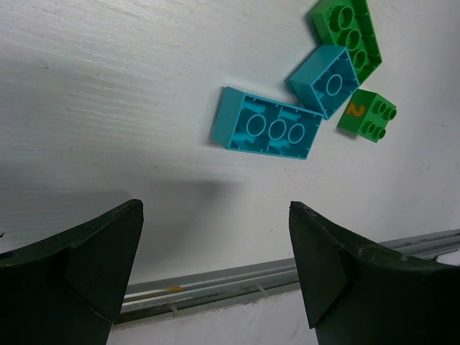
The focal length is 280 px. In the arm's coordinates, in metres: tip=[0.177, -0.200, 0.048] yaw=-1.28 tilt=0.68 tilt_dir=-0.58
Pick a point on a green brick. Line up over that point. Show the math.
Green brick: pixel (350, 32)
Going straight down, the gripper lands at: (186, 179)
Error right in the image ≈ 0.106 m
Error up in the image ≈ 0.083 m
Image right, in the arm's axes = (cos(yaw), sin(yaw)) = (cos(-1.28), sin(-1.28)) = (0.287, -0.958)
Image up, in the arm's axes = (-sin(yaw), cos(yaw)) = (0.958, 0.287)
Move = error right * image right + error up * image up = 0.106 * (0.287, -0.958) + 0.083 * (0.958, 0.287) = (0.110, -0.078) m
New position = tip + move = (0.177, -0.200) + (0.110, -0.078) = (0.287, -0.278) m
Length of the move = sqrt(0.110^2 + (-0.078)^2) = 0.135 m
Lined up to begin with (within 0.02 m)? 0.135 >= 0.02, so no
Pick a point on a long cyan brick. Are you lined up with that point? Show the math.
Long cyan brick: pixel (267, 131)
Going straight down, the gripper lands at: (186, 179)
Error right in the image ≈ 0.043 m
Error up in the image ≈ 0.031 m
Image right, in the arm's axes = (cos(yaw), sin(yaw)) = (cos(-1.28), sin(-1.28)) = (0.287, -0.958)
Image up, in the arm's axes = (-sin(yaw), cos(yaw)) = (0.958, 0.287)
Move = error right * image right + error up * image up = 0.043 * (0.287, -0.958) + 0.031 * (0.958, 0.287) = (0.042, -0.032) m
New position = tip + move = (0.177, -0.200) + (0.042, -0.032) = (0.219, -0.232) m
Length of the move = sqrt(0.042^2 + (-0.032)^2) = 0.053 m
Lined up (within 0.02 m)? 0.053 >= 0.02, so no
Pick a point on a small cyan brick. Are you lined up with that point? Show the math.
Small cyan brick: pixel (325, 80)
Going straight down, the gripper lands at: (186, 179)
Error right in the image ≈ 0.084 m
Error up in the image ≈ 0.056 m
Image right, in the arm's axes = (cos(yaw), sin(yaw)) = (cos(-1.28), sin(-1.28)) = (0.287, -0.958)
Image up, in the arm's axes = (-sin(yaw), cos(yaw)) = (0.958, 0.287)
Move = error right * image right + error up * image up = 0.084 * (0.287, -0.958) + 0.056 * (0.958, 0.287) = (0.078, -0.064) m
New position = tip + move = (0.177, -0.200) + (0.078, -0.064) = (0.255, -0.264) m
Length of the move = sqrt(0.078^2 + (-0.064)^2) = 0.101 m
Lined up (within 0.02 m)? 0.101 >= 0.02, so no
